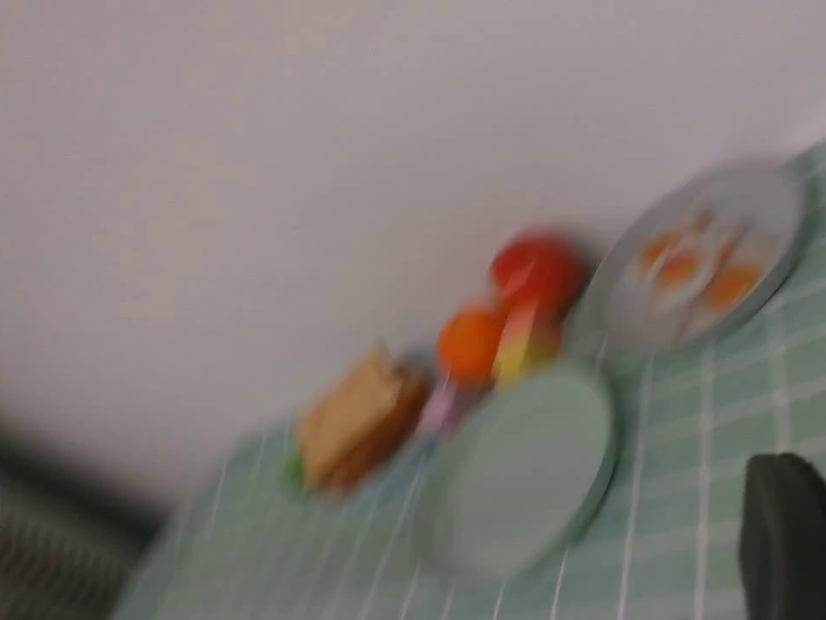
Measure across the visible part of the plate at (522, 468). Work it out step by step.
Actual size ≈ 17.6 cm
Opposite edges: (436, 570), (605, 388)
Apparent size = √((605 - 436)² + (570 - 388)²) = 248 px
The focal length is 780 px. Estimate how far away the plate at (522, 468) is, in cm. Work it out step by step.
Depth = focal length × actual size / apparent size = 780 × 17.6 / 248 = 55.4 cm
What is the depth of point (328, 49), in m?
0.58
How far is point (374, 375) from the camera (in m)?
0.71
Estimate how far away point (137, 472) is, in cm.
107.3
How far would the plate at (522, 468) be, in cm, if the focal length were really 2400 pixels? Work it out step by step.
Depth = focal length × actual size / apparent size = 2400 × 17.6 / 248 = 170.3 cm
